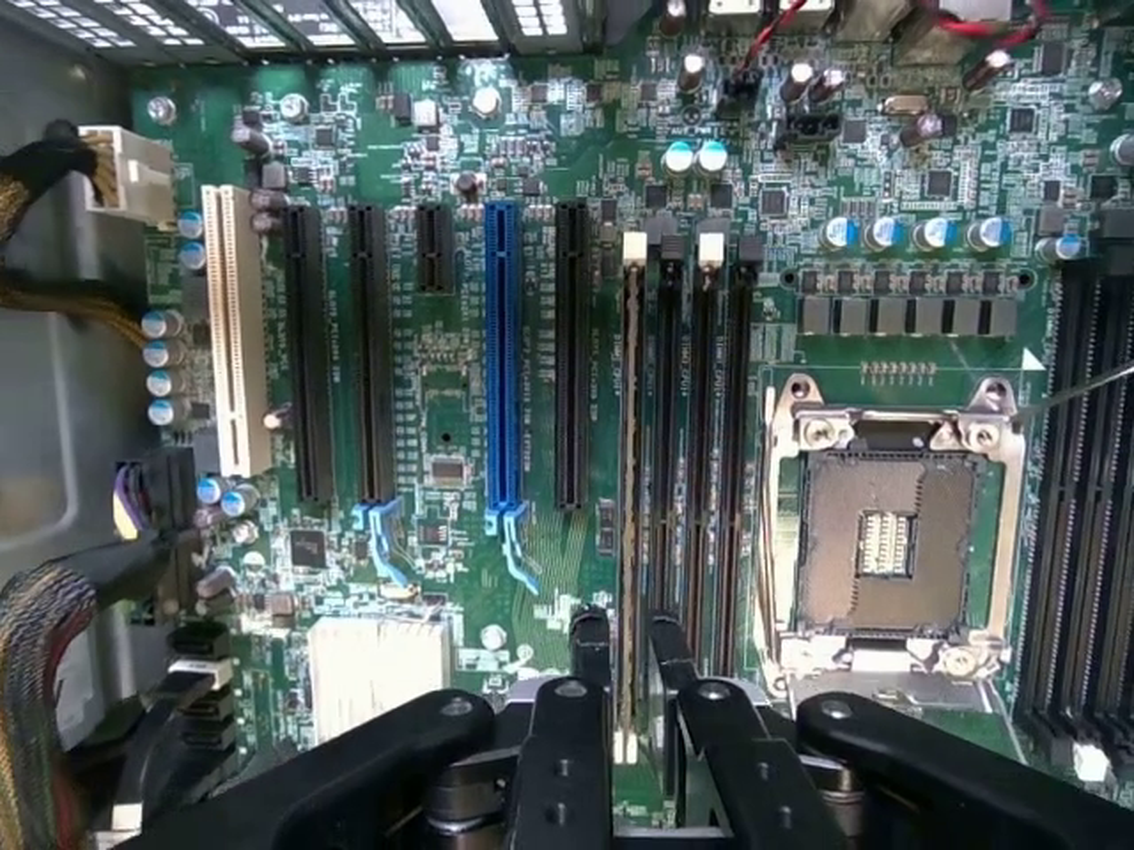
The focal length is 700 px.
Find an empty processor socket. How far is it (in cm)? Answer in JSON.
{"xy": [881, 532], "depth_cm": 21.1}
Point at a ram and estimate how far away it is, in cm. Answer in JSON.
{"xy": [633, 514], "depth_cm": 21.6}
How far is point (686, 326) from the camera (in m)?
0.207
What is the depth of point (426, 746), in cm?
9.2
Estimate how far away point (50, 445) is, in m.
0.193
